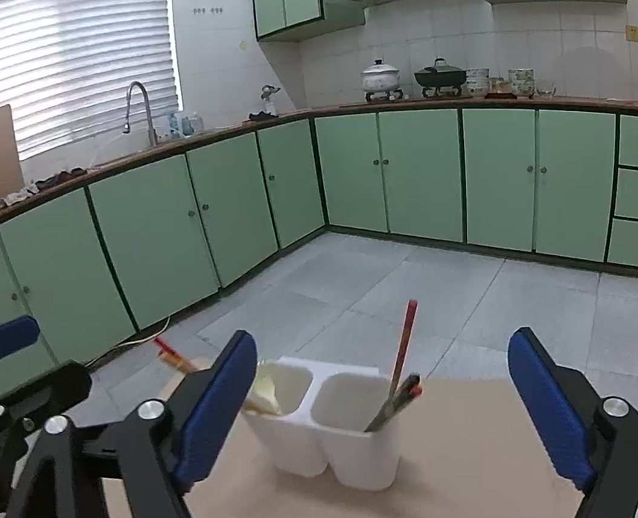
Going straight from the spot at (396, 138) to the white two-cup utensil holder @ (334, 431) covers 1.7 meters.
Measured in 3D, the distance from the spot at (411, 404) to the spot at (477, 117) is 1.4 meters.
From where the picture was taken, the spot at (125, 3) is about 1.5 meters away.
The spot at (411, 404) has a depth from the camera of 0.4 meters.
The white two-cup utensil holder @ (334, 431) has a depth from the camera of 0.3 meters.
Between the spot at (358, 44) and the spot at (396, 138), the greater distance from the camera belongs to the spot at (358, 44).
